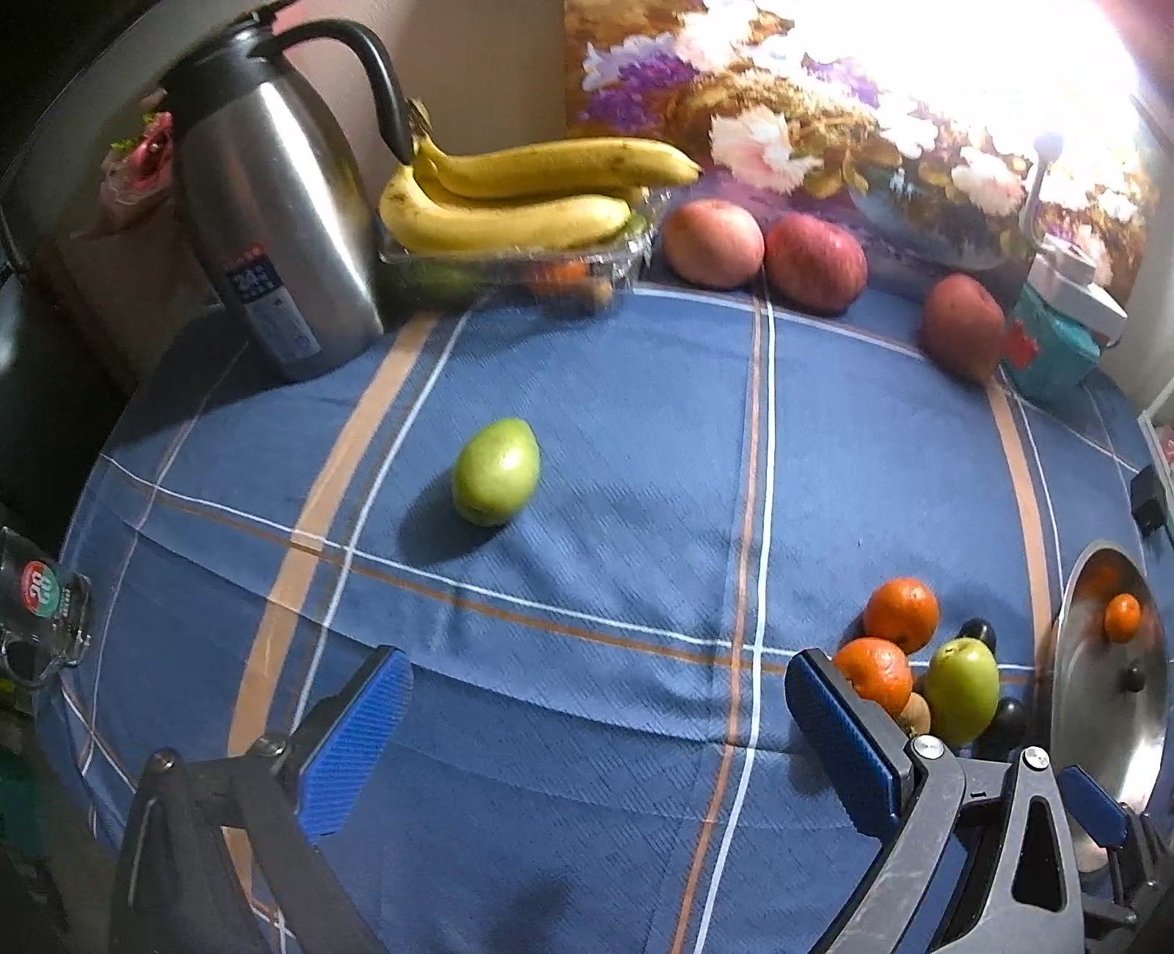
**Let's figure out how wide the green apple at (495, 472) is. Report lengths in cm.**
3.9 cm

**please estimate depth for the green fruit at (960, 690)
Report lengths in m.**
0.134 m

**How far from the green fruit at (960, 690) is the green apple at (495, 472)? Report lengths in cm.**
22.6 cm

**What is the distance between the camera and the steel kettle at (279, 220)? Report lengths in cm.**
17.0 cm

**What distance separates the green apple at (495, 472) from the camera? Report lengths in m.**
0.189 m

